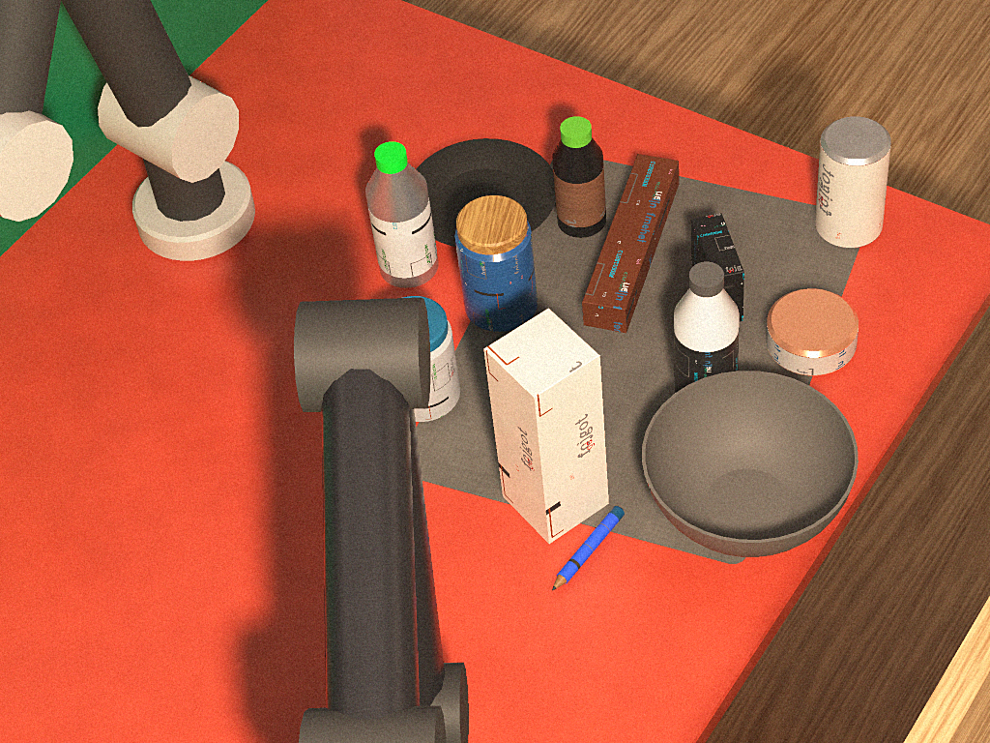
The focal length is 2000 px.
* **line length the box located at x=548, y=424 to the bottle located at x=401, y=219:** 1.1 feet
* **the box located at x=548, y=424 z distance from camera:** 5.4 feet
* **depth to the jar located at x=496, y=263:** 6.1 feet
* **distant one of the bottle located at x=401, y=219, the spot at pixel x=863, y=656:** the spot at pixel x=863, y=656
* **the spot at pixel x=969, y=668 depth from viewpoint:** 3.5 feet
* **depth separation the spot at pixel x=130, y=712 to the spot at pixel x=79, y=133:** 1.3 feet
* **nearer the camera, the spot at pixel x=404, y=279 or the spot at pixel x=937, y=152:** the spot at pixel x=404, y=279
* **camera-to-spot at pixel x=448, y=120 distance:** 7.0 feet
